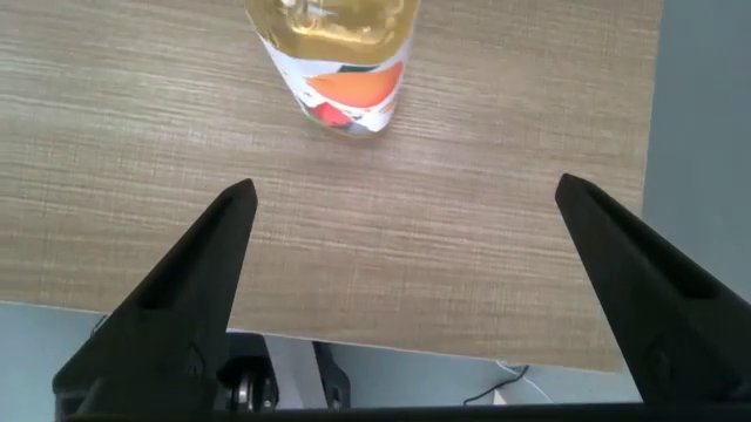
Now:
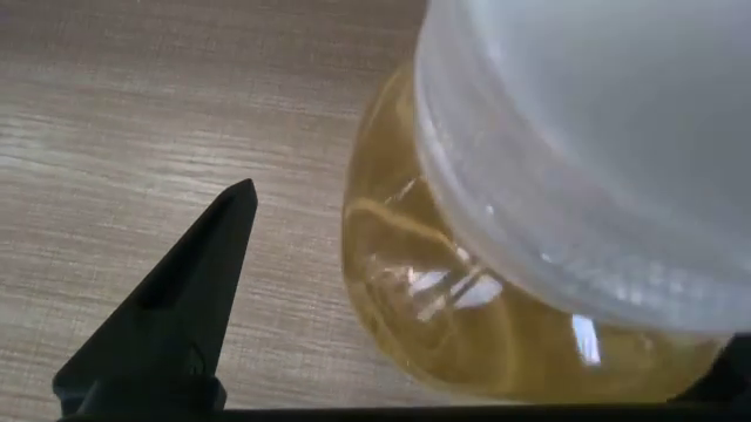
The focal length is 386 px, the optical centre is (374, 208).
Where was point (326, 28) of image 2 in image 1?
out of view
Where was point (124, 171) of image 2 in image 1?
out of view
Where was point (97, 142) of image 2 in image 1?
out of view
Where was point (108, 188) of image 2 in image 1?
out of view
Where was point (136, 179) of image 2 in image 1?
out of view
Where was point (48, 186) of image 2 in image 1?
out of view
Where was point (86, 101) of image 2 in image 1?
out of view
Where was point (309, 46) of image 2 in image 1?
out of view
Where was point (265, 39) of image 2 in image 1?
out of view
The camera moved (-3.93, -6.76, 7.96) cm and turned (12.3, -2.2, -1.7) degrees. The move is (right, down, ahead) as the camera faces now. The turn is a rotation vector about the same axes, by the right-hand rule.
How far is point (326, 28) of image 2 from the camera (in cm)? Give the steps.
Match in image 1: out of view, so can't triangulate
Estimated depth ≈ 19.3 cm
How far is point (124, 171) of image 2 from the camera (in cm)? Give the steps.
Match in image 1: out of view, so can't triangulate
Estimated depth ≈ 17.2 cm
